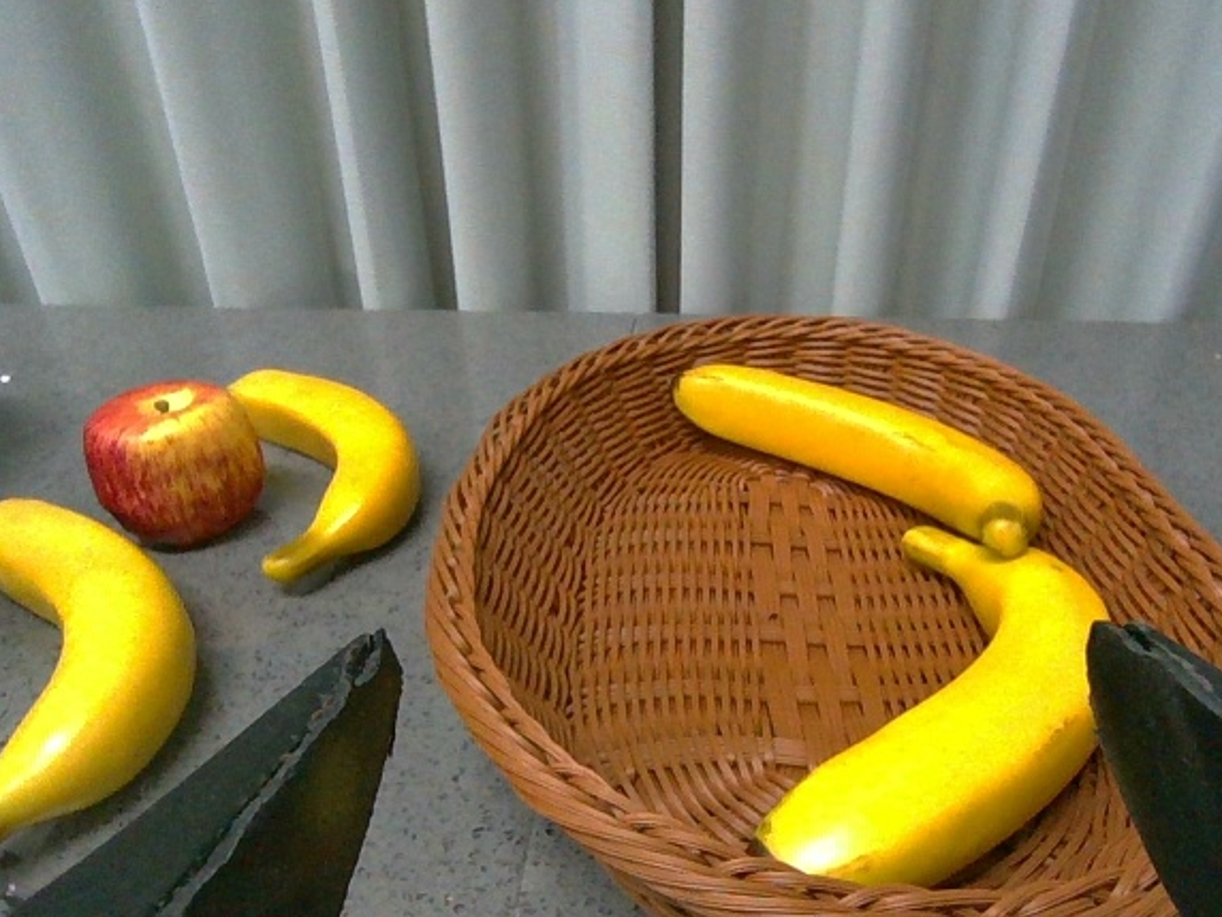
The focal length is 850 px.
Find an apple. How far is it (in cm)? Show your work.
Position in the image: (169, 447)
Endpoints: (150, 386), (202, 542)
Size in the image = √((202 - 150)² + (542 - 386)²) = 164 px
Physical size ≈ 7.3 cm
Depth = focal length · physical size / size in the image = 850 · 7.3 / 164 = 37.8 cm
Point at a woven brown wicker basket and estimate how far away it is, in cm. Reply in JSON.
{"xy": [678, 614], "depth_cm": 32.6}
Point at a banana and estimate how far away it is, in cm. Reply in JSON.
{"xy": [114, 700], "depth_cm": 26.3}
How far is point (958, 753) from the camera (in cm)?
22.8
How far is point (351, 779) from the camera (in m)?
0.086
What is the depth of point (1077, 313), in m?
0.659
